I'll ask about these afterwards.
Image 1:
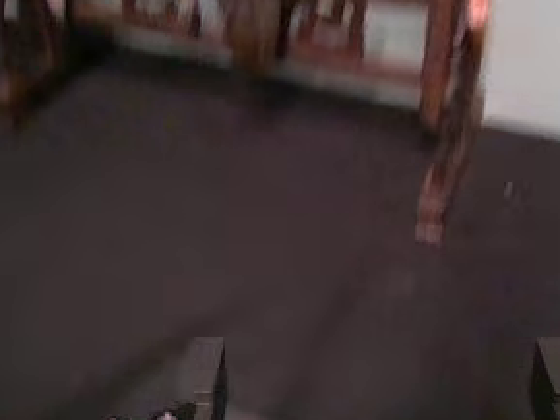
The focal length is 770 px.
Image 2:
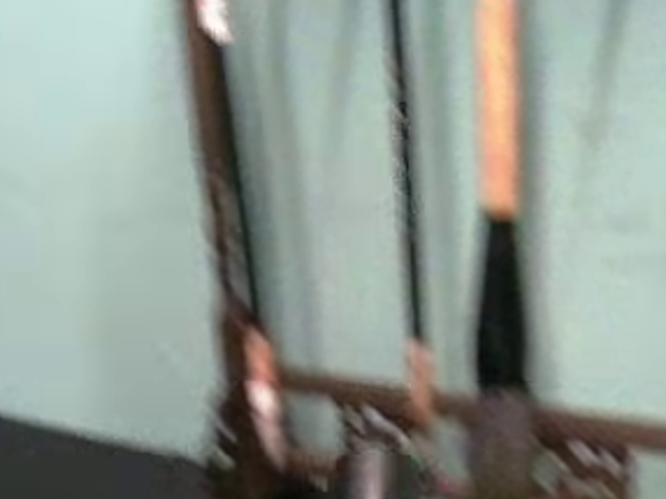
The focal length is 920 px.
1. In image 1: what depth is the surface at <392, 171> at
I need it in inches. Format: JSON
{"result_in": 15.8}
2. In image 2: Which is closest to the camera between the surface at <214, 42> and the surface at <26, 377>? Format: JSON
{"result": "surface at <214, 42>"}
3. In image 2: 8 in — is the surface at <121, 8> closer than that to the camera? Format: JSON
{"result": false}
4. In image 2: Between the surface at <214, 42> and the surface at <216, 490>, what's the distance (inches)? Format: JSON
{"result_in": 8.5}
